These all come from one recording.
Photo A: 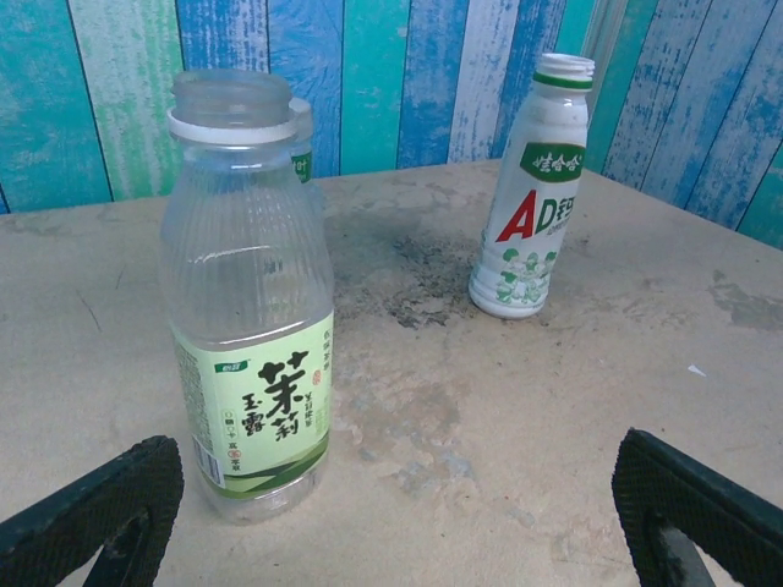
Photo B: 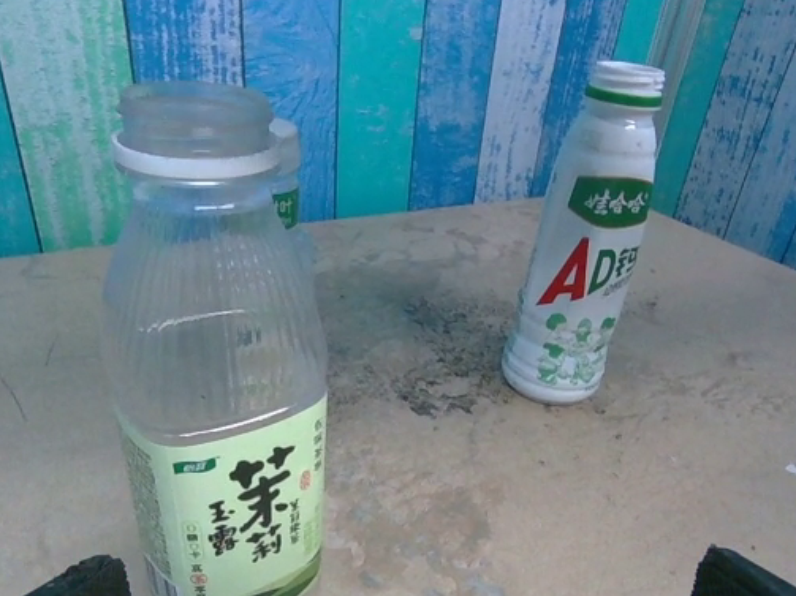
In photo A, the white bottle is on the right.
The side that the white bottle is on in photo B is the right.
